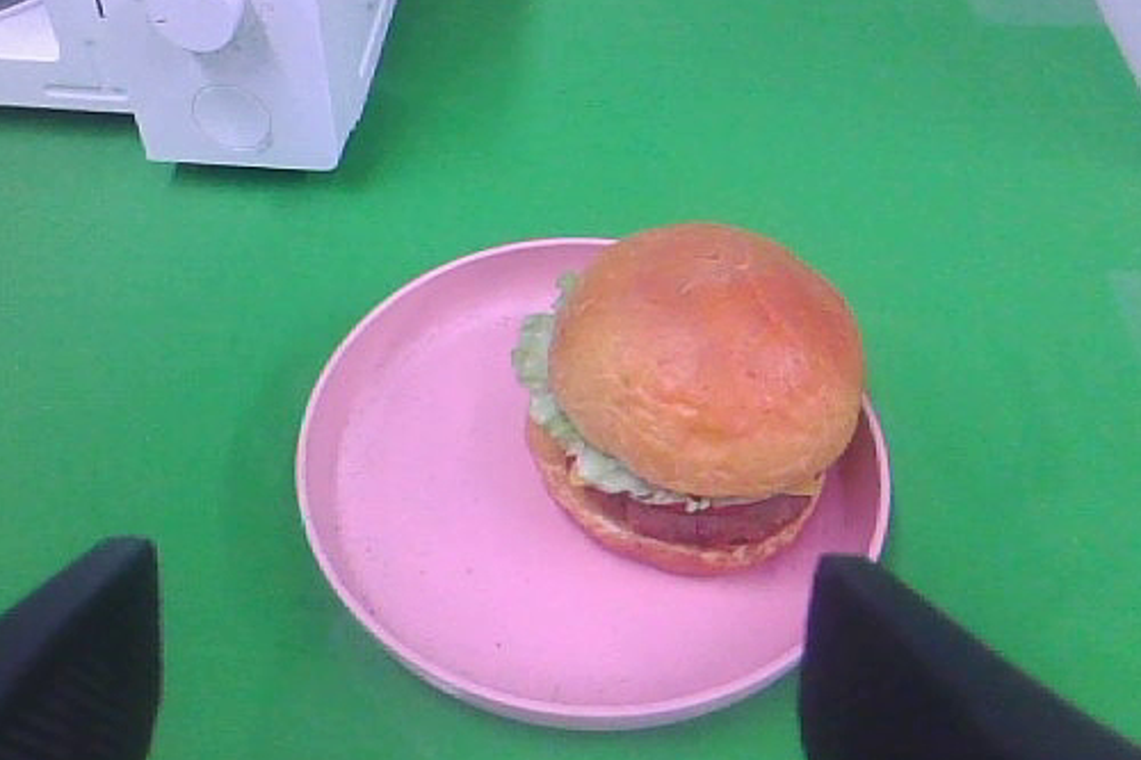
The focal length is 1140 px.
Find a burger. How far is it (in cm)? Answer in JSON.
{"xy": [692, 368], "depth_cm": 34.6}
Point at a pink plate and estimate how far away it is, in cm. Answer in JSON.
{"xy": [439, 539], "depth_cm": 41.5}
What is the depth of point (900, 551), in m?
0.416
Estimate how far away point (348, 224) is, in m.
0.530
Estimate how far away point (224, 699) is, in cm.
38.0
